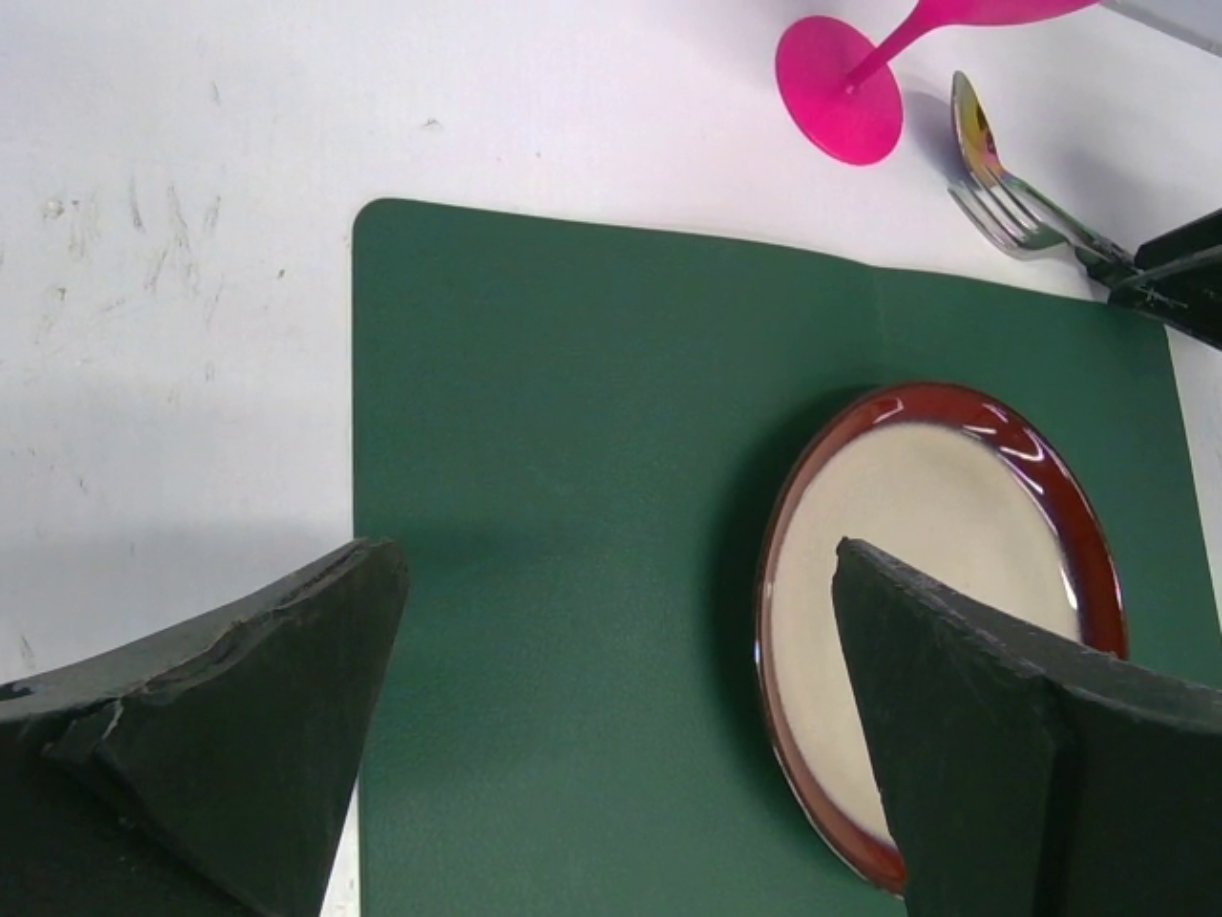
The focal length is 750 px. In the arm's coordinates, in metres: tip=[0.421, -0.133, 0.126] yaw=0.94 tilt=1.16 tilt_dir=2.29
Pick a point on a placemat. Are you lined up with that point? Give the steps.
Placemat: pixel (592, 402)
Going straight down, the gripper lands at: (476, 589)
Offset right in the picture ≈ 0.038 m
Offset up in the picture ≈ 0.068 m
Picture right, in the arm's axes = (cos(yaw), sin(yaw)) = (cos(0.94), sin(0.94)) = (0.590, 0.808)
Picture up, in the arm's axes = (-sin(yaw), cos(yaw)) = (-0.808, 0.590)
Move = offset right × picture right + offset up × picture up = 0.038 × (0.590, 0.808) + 0.068 × (-0.808, 0.590) = (-0.033, 0.071) m
Target = tip + move = (0.421, -0.133) + (-0.033, 0.071) = (0.388, -0.062) m
Distance to move = √((-0.033)² + 0.071²) = 0.078 m
Lined up (within 0.02 m)? 0.078 ≥ 0.02, so no
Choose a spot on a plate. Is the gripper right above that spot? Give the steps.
Plate: pixel (927, 469)
Going straight down, the gripper lands at: (476, 589)
Offset right in the picture ≈ 0.188 m
Offset up in the picture ≈ 0.056 m
Picture right, in the arm's axes = (cos(yaw), sin(yaw)) = (cos(0.94), sin(0.94)) = (0.590, 0.808)
Picture up, in the arm's axes = (-sin(yaw), cos(yaw)) = (-0.808, 0.590)
Move = offset right × picture right + offset up × picture up = 0.188 × (0.590, 0.808) + 0.056 × (-0.808, 0.590) = (0.066, 0.185) m
Target = tip + move = (0.421, -0.133) + (0.066, 0.185) = (0.487, 0.052) m
Distance to move = √(0.066² + 0.185²) = 0.196 m
Lined up (within 0.02 m)? 0.196 ≥ 0.02, so no
